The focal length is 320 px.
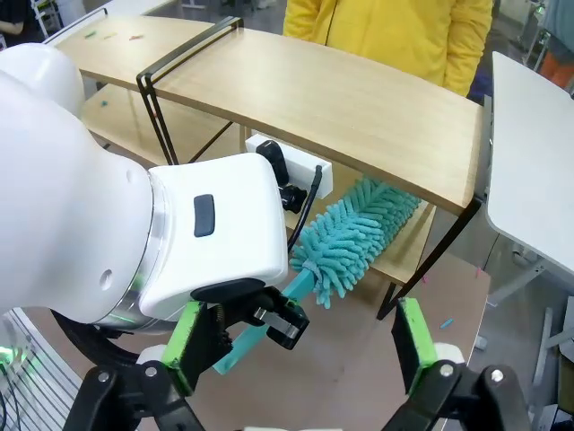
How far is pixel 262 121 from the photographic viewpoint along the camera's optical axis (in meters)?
0.330

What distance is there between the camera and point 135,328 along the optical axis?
153 mm

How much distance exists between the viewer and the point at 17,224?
8.0 centimetres

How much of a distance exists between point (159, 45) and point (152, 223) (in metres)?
0.445

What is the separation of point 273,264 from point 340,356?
1.481ft

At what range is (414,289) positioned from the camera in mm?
590

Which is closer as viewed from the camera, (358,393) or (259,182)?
(259,182)

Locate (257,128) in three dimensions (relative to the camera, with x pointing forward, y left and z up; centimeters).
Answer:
(34.1, 3.2, 10.1)

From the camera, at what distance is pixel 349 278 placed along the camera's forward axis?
1.164 feet

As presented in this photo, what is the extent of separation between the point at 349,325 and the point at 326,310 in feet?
0.163

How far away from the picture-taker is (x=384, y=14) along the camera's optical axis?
573 millimetres

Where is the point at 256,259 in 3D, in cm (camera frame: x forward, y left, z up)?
(13.6, 1.3, -1.6)

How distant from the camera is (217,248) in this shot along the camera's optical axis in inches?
5.46

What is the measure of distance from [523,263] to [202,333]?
81.42 inches

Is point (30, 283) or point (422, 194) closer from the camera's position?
point (30, 283)

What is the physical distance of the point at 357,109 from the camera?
0.343 metres

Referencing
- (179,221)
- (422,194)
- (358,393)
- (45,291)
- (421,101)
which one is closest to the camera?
(45,291)

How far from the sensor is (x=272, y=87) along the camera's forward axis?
1.190 ft

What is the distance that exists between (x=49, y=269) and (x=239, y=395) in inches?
18.59

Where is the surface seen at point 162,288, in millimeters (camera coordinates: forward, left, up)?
(133, 55, -29)

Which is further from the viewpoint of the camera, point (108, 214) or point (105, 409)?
point (108, 214)

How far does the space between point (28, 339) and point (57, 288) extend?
0.726m

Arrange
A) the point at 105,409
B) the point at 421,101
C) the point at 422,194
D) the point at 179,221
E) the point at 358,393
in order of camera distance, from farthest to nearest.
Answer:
the point at 358,393
the point at 421,101
the point at 422,194
the point at 179,221
the point at 105,409
